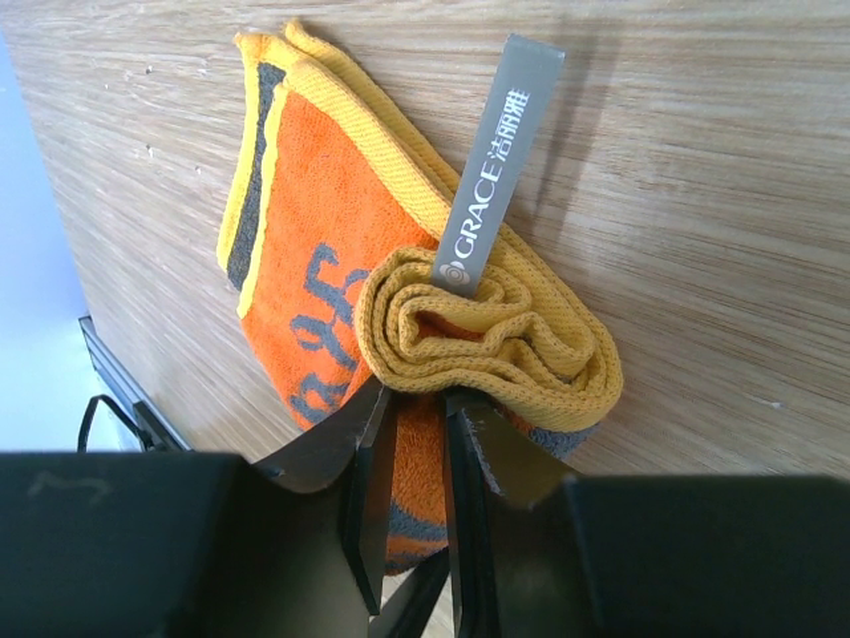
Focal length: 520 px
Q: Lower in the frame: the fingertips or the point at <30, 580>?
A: The point at <30, 580>
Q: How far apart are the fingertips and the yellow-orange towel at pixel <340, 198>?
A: About 2.4 inches
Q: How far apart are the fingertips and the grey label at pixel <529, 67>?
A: About 3.4 inches
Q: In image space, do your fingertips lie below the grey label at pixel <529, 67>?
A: Yes
